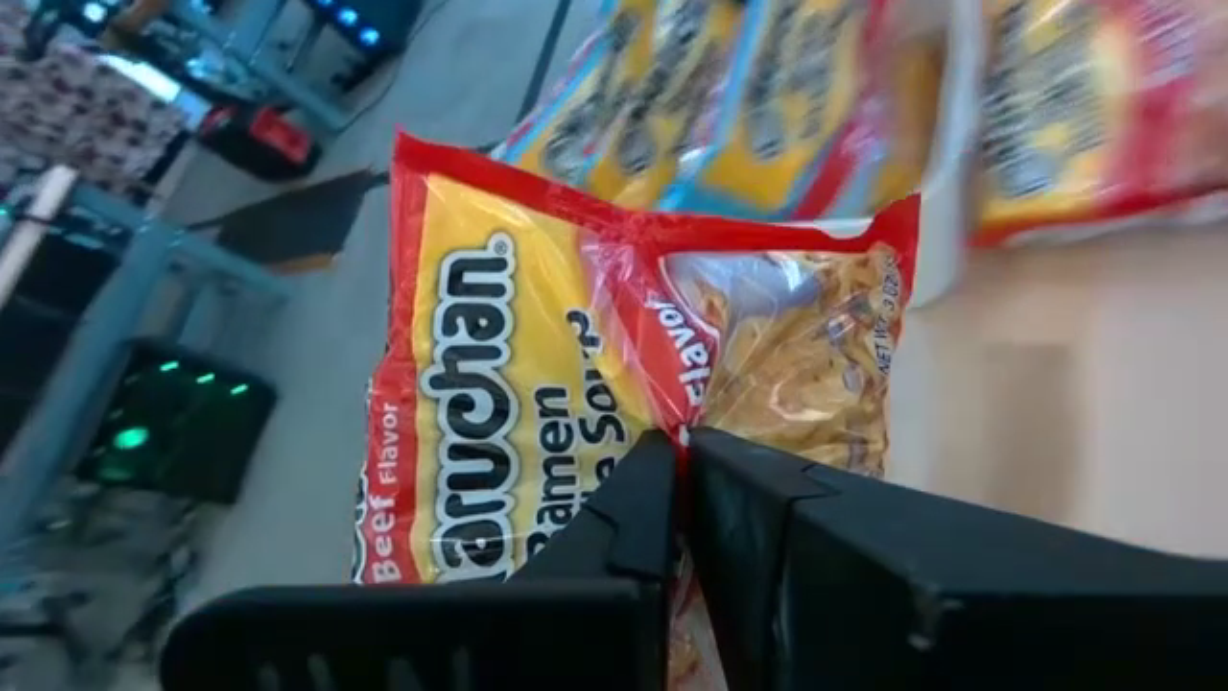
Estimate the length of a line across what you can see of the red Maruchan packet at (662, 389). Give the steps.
Physical size ≈ 9.4 cm
Endpoints: (383, 360), (883, 413)
Size in the image = √((883 − 383)² + (413 − 360)²) = 503 px
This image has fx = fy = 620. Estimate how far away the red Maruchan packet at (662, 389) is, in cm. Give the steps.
Depth = focal length × physical size ÷ size in the image = 620 × 9.4 ÷ 503 = 11.6 cm
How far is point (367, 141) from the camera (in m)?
2.732
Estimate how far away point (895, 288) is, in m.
0.125
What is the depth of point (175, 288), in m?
2.512
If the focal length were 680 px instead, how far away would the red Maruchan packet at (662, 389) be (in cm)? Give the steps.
Depth = focal length × physical size ÷ size in the image = 680 × 9.4 ÷ 503 = 12.7 cm
